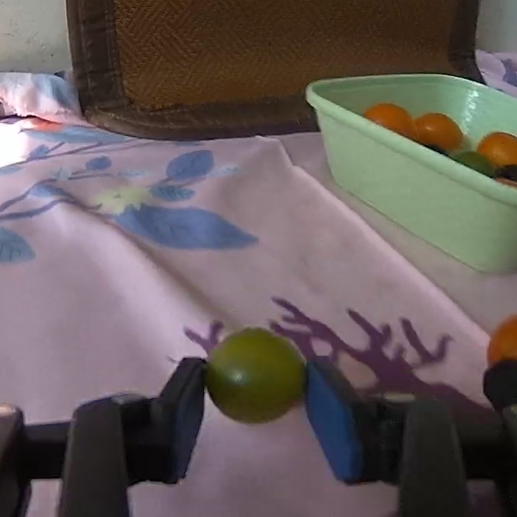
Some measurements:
How far off is the green round fruit at (256, 370) from whoever took this picture? No need to be exact.
approx. 14 cm
Give the depth of the light green basket relative to the camera. No need to be exact.
approx. 25 cm
i need the depth for the pink cloth
No need to be exact.
approx. 24 cm
